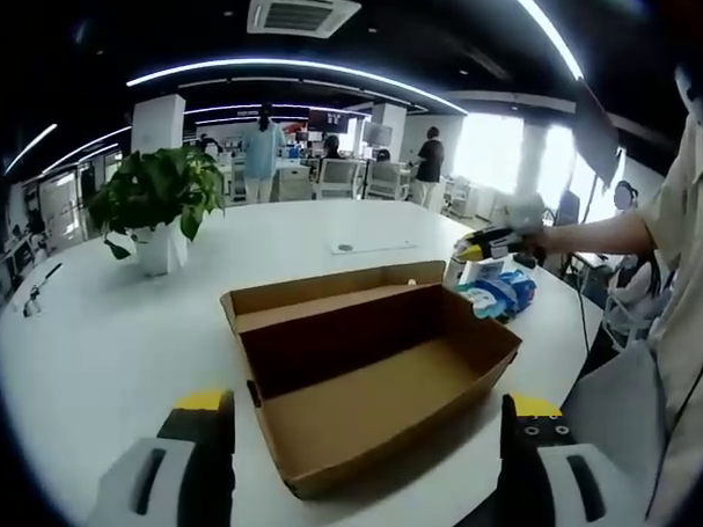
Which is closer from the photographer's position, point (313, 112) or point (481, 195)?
point (313, 112)

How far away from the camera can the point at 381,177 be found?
322.2 centimetres

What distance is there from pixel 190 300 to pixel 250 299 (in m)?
0.149

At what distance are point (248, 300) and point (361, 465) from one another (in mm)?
294

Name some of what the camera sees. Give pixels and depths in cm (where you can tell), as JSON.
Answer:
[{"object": "round table", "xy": [90, 339]}, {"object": "potted plant", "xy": [155, 206]}, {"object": "brown cardboard shoe box", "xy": [370, 374], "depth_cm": 29.3}, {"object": "blue packet", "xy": [497, 294], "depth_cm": 44.4}]

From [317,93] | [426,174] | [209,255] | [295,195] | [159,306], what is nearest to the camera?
[159,306]

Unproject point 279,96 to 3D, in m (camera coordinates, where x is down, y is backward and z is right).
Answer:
(-4.082, -4.762, -1.810)

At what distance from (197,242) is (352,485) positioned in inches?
27.82

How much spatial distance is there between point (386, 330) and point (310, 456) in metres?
0.195

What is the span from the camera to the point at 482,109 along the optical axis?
3798mm

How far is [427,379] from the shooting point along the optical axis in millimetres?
289

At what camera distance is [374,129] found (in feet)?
10.912

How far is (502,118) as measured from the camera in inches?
139.36

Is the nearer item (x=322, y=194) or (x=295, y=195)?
(x=322, y=194)

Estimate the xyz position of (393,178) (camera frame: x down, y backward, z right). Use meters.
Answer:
(-1.158, -3.159, 0.551)

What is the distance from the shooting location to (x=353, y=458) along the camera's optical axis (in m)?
0.130

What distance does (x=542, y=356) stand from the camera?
0.326 meters

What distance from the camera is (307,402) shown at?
9.72 inches
